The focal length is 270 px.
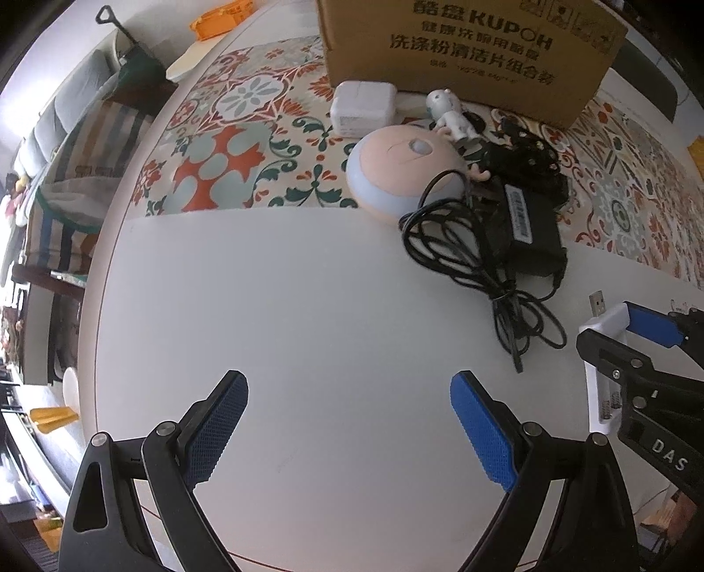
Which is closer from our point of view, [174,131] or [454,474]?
[454,474]

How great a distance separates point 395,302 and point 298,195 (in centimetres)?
9.4

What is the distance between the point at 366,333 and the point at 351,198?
0.085 meters

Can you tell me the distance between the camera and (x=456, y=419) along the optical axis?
0.430ft

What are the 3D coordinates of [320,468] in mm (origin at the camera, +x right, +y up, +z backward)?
(-16, -97, -132)

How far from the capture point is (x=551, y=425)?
122 millimetres

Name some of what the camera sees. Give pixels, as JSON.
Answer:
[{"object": "striped chair", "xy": [84, 185]}]

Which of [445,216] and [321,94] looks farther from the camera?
[321,94]

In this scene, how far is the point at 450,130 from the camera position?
15.0 cm

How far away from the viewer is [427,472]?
4.96 inches

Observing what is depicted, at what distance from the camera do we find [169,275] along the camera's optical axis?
0.165m

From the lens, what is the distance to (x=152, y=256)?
0.171 m

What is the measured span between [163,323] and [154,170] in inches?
6.28

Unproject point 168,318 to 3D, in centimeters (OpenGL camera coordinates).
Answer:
(-12.6, -1.3, -15.9)

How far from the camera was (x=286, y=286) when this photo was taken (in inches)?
6.10

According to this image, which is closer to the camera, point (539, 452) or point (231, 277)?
point (539, 452)

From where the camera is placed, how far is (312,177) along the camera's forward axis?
0.554 feet
